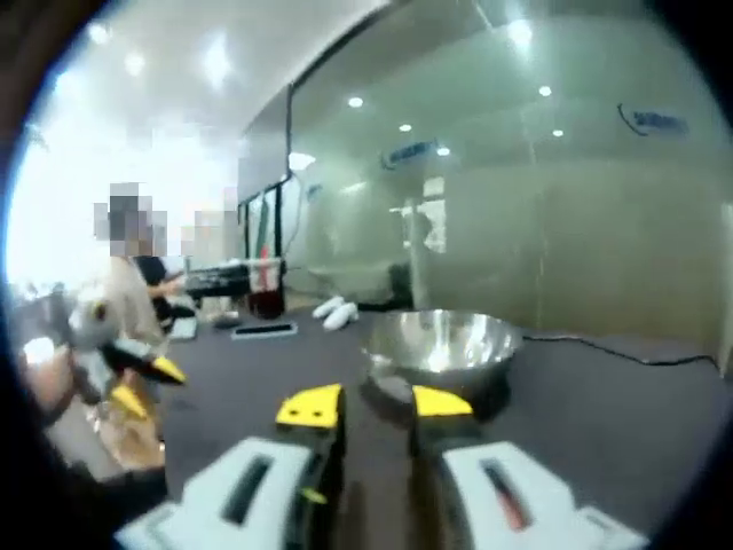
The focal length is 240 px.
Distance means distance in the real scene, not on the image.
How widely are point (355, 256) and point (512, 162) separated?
0.698 metres

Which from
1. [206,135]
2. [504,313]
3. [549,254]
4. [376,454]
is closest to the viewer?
[376,454]

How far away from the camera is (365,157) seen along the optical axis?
88.2 cm

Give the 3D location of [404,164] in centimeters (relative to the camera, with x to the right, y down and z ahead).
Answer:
(9.6, -38.5, 75.3)

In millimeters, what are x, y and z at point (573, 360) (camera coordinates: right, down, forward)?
(343, 145, 298)

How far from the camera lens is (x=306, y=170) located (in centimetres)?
124.3

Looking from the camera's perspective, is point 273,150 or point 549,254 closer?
point 549,254

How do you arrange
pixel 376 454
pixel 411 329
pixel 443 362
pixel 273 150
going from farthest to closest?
pixel 273 150
pixel 411 329
pixel 443 362
pixel 376 454

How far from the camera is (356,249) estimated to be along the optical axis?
990 mm

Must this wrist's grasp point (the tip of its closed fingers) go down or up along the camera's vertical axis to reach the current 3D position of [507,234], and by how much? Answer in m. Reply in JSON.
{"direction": "up", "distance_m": 0.165}

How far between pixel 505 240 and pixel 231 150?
2960mm

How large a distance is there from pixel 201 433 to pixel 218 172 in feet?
9.604

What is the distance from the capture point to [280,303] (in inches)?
27.43

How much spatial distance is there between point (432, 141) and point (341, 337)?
2.071 ft

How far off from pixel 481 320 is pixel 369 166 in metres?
0.767

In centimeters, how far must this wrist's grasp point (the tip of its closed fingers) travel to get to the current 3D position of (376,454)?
12.5

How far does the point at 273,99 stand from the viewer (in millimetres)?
639

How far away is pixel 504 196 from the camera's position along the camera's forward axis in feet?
1.744

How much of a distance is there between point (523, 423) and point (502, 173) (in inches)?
22.29

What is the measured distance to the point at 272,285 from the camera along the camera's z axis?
65.8 centimetres

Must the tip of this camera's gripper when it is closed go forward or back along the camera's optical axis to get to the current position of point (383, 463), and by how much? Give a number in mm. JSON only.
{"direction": "forward", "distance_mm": 43}

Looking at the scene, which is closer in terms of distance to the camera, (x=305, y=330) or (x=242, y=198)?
(x=305, y=330)

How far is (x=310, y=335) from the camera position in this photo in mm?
538

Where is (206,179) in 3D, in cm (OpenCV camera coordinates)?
(-193.5, -112.0, 207.2)

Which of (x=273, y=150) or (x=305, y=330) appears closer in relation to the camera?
(x=305, y=330)

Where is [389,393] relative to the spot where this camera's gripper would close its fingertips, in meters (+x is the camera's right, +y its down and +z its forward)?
(0.003, 0.071, 0.114)

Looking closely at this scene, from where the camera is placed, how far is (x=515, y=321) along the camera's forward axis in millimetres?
546
